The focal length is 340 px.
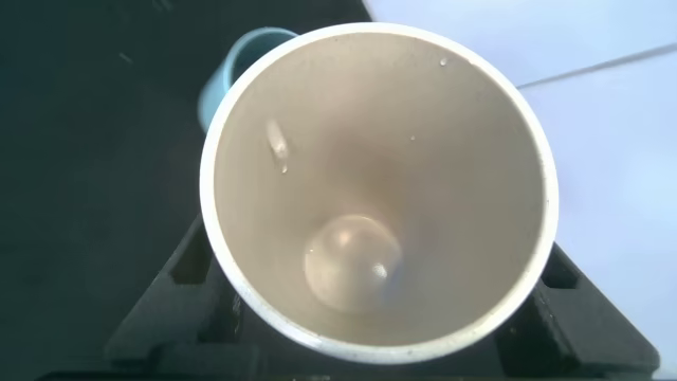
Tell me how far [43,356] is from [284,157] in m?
0.241

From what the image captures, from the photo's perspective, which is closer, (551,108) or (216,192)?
(216,192)

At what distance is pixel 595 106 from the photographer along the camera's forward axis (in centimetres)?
29.1

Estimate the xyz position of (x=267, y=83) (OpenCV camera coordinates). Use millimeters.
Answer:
(-17, -28, 85)

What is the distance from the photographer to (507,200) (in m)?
0.087

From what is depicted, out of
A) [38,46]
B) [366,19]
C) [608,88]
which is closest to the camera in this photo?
[38,46]

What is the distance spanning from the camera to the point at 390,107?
10.6 centimetres

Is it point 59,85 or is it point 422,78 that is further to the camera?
point 59,85

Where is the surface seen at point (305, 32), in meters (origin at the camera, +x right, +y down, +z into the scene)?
(-0.027, -0.144, 0.304)

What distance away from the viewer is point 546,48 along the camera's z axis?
0.949 feet

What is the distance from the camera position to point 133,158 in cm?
24.6

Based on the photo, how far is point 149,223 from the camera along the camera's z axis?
0.829 feet

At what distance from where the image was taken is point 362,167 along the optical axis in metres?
0.131

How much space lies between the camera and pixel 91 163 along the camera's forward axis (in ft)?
0.769

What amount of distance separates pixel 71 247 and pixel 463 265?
25.5 centimetres

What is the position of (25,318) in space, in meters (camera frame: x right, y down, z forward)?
(-0.201, 0.080, 0.220)

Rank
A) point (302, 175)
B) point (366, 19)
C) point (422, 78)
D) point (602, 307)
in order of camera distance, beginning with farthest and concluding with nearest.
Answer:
point (366, 19), point (302, 175), point (422, 78), point (602, 307)

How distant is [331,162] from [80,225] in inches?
8.12

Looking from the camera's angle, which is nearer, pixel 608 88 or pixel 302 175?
pixel 302 175

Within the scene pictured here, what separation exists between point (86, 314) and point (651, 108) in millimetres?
450

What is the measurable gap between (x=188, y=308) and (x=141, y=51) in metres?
0.245

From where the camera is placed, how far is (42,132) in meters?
0.221
